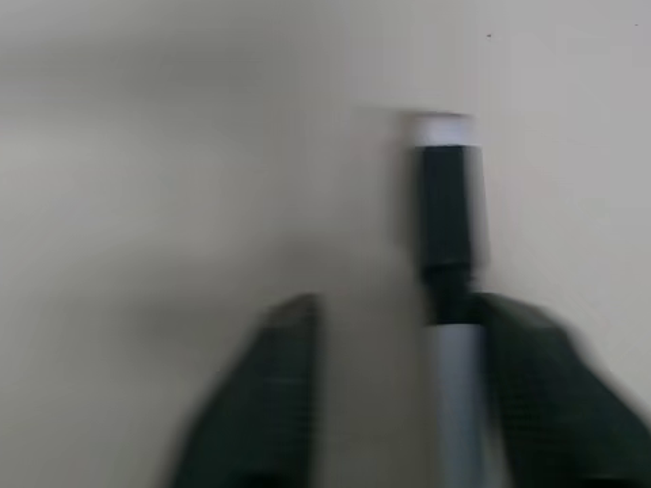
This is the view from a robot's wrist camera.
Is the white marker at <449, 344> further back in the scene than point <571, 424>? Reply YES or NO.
YES

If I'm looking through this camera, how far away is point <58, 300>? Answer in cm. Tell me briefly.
Point <58, 300> lies at roughly 10.9 cm from the camera.

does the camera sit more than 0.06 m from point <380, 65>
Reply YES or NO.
YES

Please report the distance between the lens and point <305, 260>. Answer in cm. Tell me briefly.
The range from the camera to point <305, 260> is 10.8 cm.

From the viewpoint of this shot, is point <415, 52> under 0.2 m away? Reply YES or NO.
YES

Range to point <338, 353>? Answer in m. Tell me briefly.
The range from the camera to point <338, 353> is 0.098 m.

